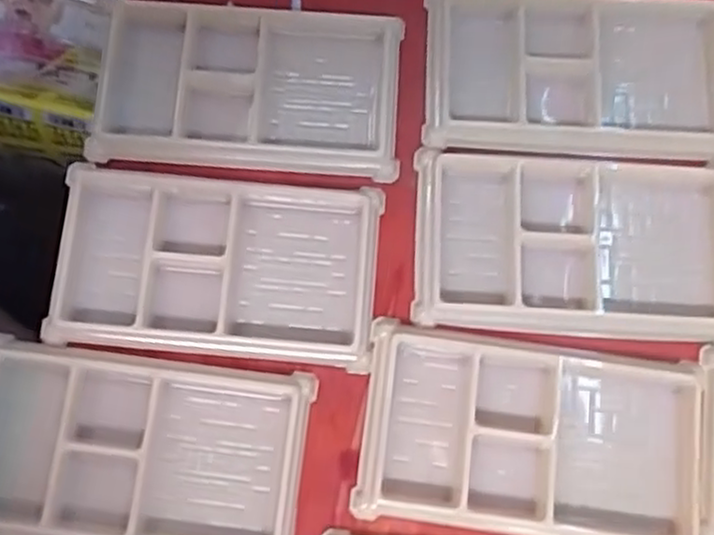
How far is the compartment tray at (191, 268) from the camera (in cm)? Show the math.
Edge pixels: (58, 250), (374, 280)
Real size ≈ 13.7 cm
Apparent size = √((374 - 58)² + (280 - 250)²) = 317 px
Focal length ≈ 740 px
Depth = focal length · real size / apparent size = 740 · 13.7 / 317 = 32.0 cm
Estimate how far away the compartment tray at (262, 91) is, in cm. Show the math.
Edge pixels: (99, 79), (397, 99)
Real size ≈ 13.6 cm
Apparent size = √((397 - 99)² + (99 - 79)²) = 299 px
Depth = focal length · real size / apparent size = 740 · 13.6 / 299 = 33.7 cm
